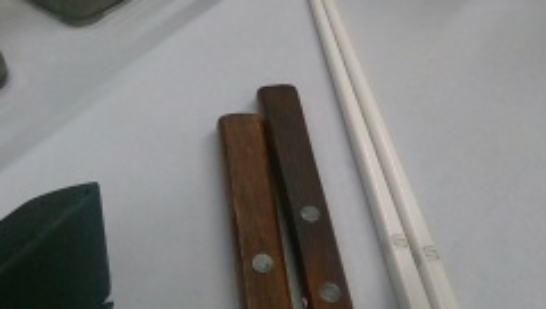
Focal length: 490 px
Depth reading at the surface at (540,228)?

Looks like 0.170 m.

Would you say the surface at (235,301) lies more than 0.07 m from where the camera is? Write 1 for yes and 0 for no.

1

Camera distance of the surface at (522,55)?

I'd say 0.238 m.

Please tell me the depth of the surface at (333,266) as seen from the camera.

Its depth is about 0.142 m.

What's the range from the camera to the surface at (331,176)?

About 0.177 m.

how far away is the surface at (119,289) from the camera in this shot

About 0.142 m.

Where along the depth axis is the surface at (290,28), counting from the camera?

It's 0.233 m away.

